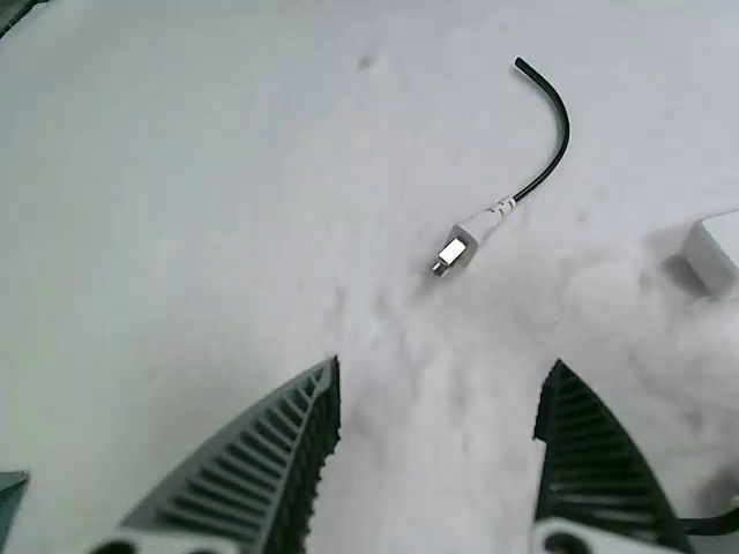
Seen from the camera, the loose white plug at pixel [455, 251] lies at a depth of 198 mm.
Seen from the camera, the surface at [189, 28] lies at a depth of 325 mm.
Seen from the camera, the surface at [434, 528] lies at a depth of 165 mm.
Seen from the camera, the surface at [703, 117] lies at a depth of 222 mm.
